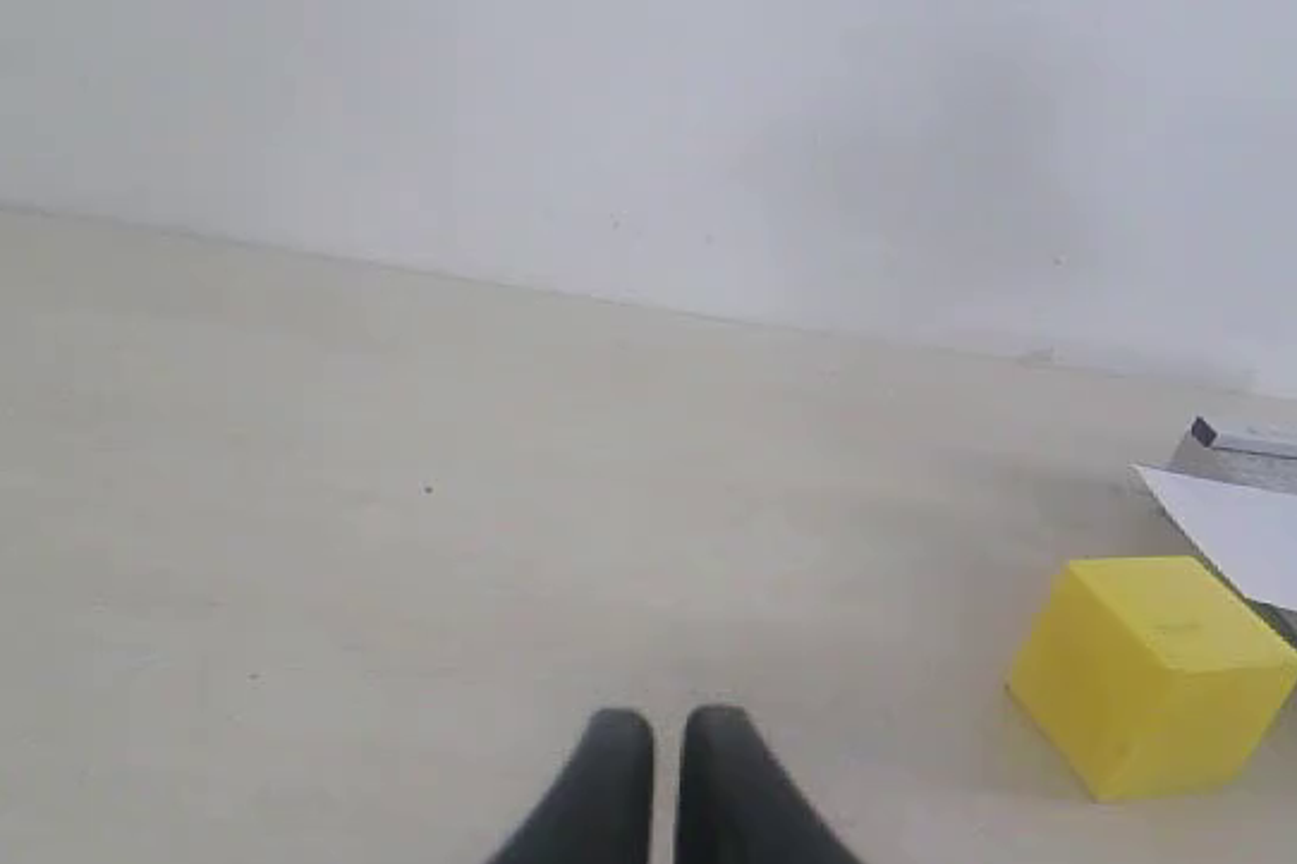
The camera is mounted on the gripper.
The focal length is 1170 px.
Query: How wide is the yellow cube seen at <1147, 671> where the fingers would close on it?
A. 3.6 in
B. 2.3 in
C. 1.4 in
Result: A
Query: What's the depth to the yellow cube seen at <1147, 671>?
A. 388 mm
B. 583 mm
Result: A
